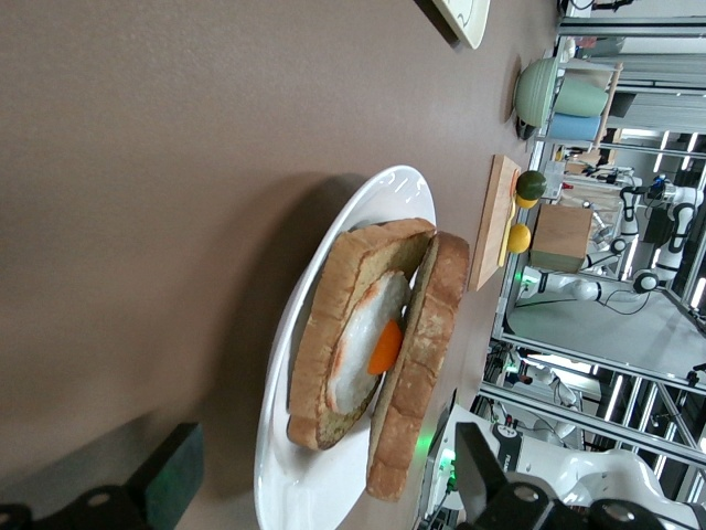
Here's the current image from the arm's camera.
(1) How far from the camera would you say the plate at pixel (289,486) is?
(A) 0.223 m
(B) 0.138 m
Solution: A
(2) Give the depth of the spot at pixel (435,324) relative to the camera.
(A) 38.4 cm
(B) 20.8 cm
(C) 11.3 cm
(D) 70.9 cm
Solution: B
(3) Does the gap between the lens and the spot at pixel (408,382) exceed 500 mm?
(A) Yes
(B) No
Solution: B
